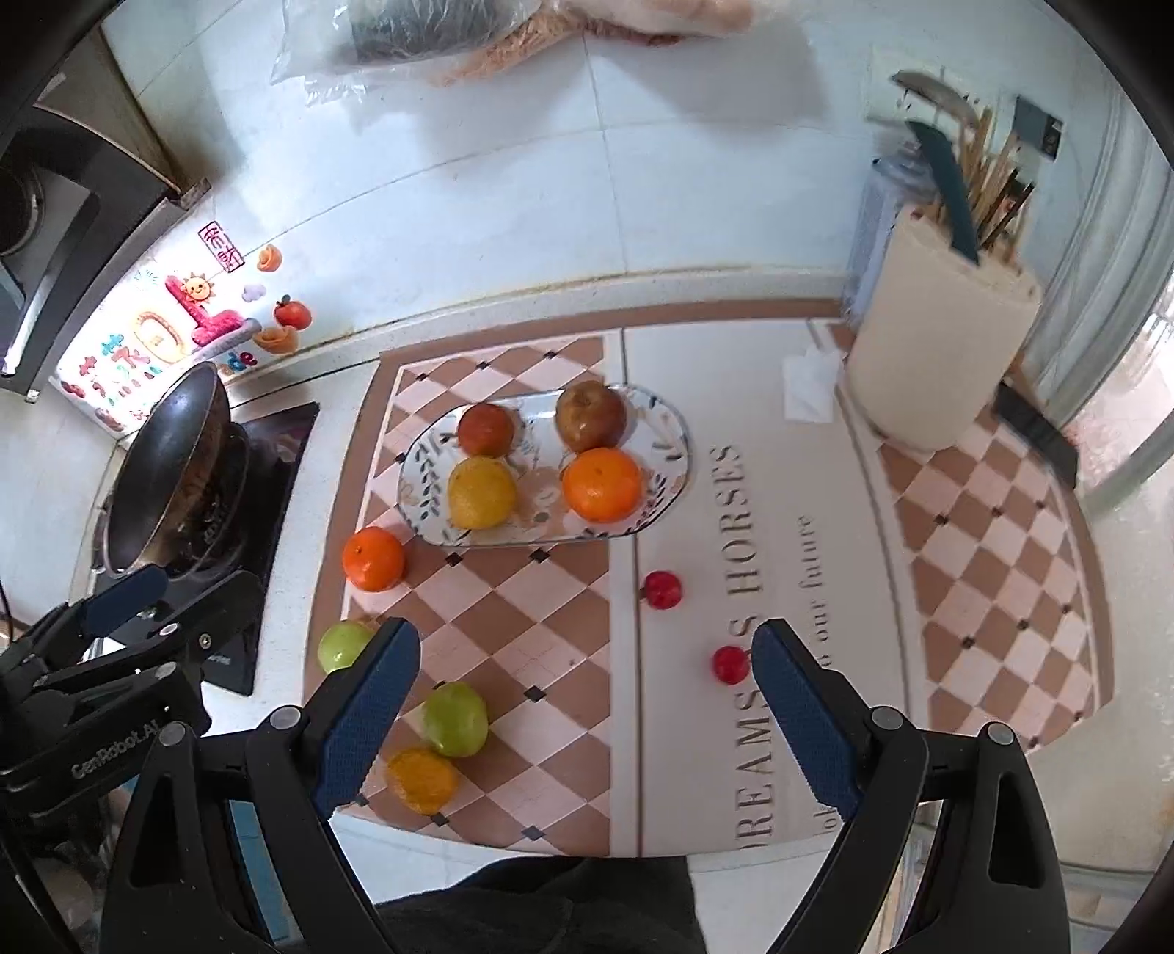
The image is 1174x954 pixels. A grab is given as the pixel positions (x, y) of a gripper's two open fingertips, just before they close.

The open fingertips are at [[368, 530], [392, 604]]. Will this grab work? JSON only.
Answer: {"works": true}

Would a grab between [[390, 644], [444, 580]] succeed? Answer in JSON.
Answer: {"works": false, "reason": "misses"}

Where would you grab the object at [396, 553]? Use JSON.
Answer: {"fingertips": [[360, 602], [401, 528]]}

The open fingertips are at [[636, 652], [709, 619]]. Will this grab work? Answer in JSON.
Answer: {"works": false, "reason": "misses"}

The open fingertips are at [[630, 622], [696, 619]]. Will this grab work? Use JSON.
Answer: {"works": false, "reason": "slips"}

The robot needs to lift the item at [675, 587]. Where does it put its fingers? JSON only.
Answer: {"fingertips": [[630, 595], [694, 591]]}

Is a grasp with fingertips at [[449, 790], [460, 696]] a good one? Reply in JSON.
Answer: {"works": false, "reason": "too_narrow"}

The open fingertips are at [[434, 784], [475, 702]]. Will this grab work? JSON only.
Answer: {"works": false, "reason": "too_narrow"}

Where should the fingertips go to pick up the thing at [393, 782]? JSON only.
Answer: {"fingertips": [[420, 729], [481, 771]]}

